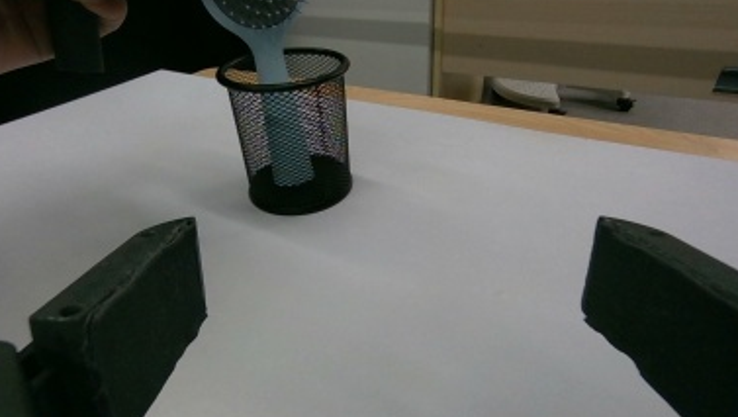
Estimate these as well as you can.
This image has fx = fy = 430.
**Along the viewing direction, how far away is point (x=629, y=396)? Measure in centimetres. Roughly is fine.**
19

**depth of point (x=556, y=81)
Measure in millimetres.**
1365

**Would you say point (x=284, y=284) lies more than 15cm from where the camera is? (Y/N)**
Y

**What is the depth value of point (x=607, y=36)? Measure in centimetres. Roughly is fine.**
122

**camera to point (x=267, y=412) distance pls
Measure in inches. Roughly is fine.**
7

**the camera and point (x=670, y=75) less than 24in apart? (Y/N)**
N

